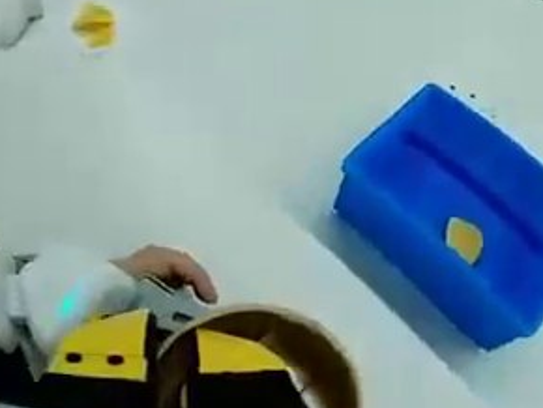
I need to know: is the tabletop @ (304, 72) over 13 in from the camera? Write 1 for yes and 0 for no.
1
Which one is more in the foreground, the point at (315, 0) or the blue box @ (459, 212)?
blue box @ (459, 212)
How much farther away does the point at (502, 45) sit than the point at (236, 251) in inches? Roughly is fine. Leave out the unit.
9
